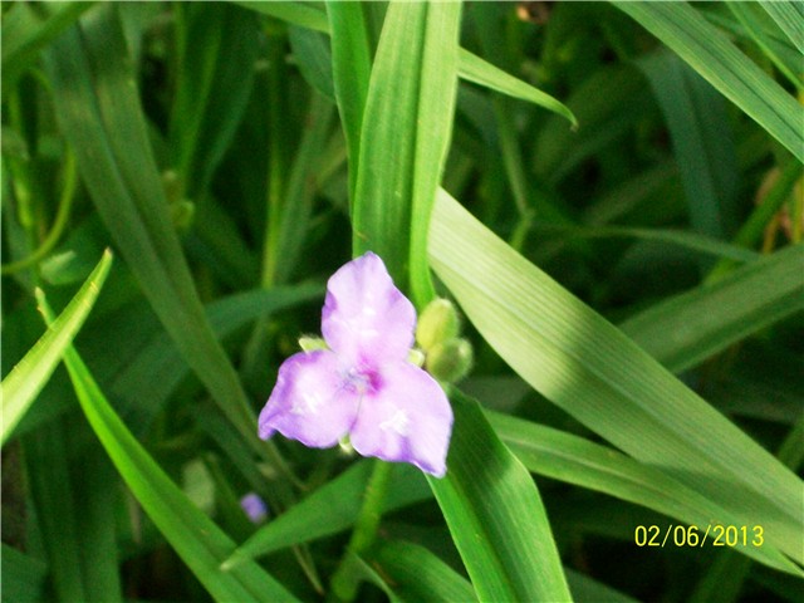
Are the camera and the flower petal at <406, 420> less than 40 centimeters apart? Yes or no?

Yes

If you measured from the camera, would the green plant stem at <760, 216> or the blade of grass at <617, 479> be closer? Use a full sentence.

Of the green plant stem at <760, 216> and the blade of grass at <617, 479>, the lower depth value goes to the blade of grass.

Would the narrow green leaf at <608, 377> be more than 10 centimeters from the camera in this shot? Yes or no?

Yes

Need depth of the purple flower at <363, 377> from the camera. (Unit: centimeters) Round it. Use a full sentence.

The purple flower at <363, 377> is at a depth of 24 centimeters.

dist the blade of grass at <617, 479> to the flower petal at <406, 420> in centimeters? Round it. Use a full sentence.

The flower petal at <406, 420> lies at a distance from the blade of grass at <617, 479> of about 7 centimeters.

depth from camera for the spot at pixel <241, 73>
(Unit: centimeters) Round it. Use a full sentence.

From the lens, the spot at pixel <241, 73> is about 38 centimeters away.

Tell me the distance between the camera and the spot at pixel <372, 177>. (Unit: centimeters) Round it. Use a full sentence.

The distance from the camera to the spot at pixel <372, 177> is 26 centimeters.

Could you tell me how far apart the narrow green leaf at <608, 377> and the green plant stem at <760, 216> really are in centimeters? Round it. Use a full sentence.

The segment joining the narrow green leaf at <608, 377> and the green plant stem at <760, 216> has a length of 10 centimeters.

